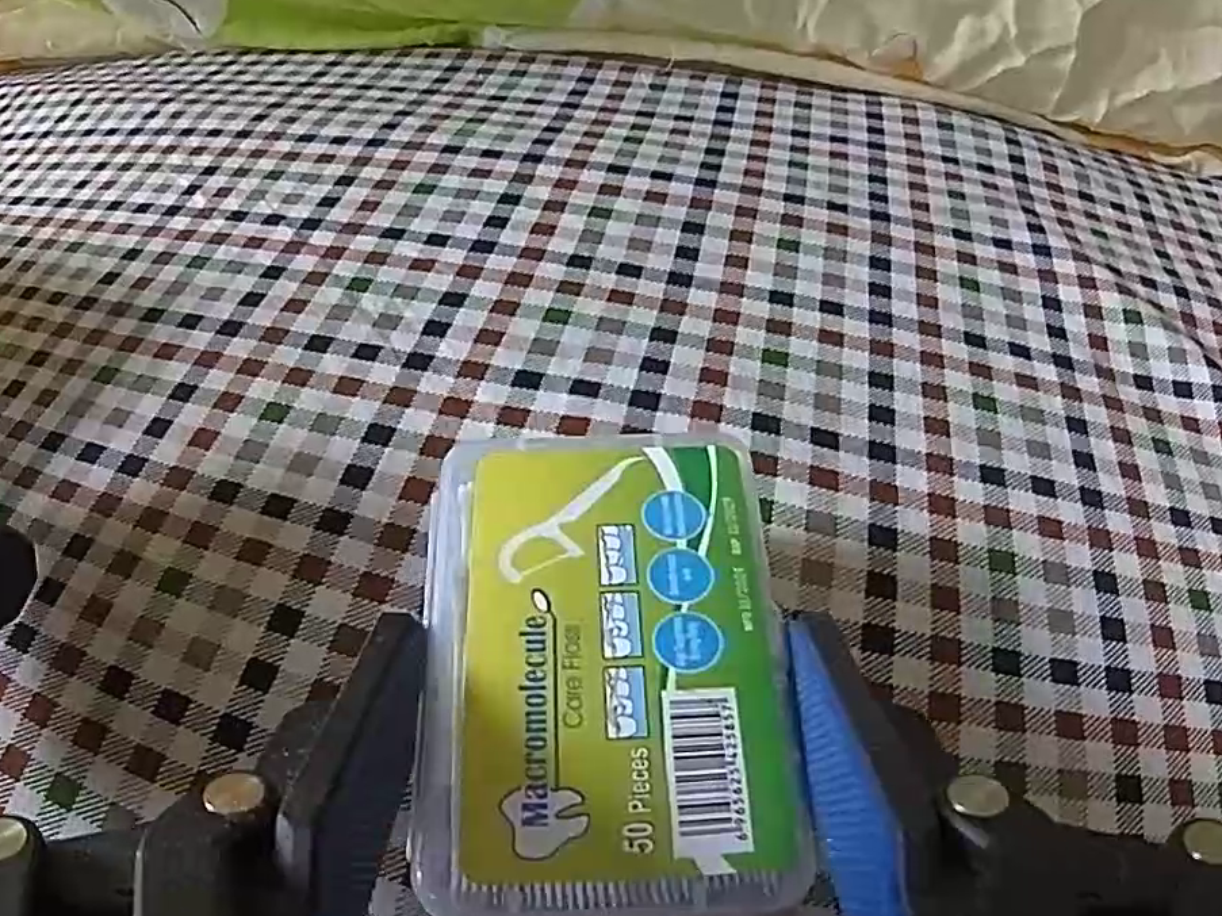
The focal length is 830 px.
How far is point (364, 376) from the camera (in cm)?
18.9
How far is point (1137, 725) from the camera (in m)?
0.13
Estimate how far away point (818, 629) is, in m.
0.11
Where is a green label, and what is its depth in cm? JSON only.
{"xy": [624, 723], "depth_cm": 10.2}
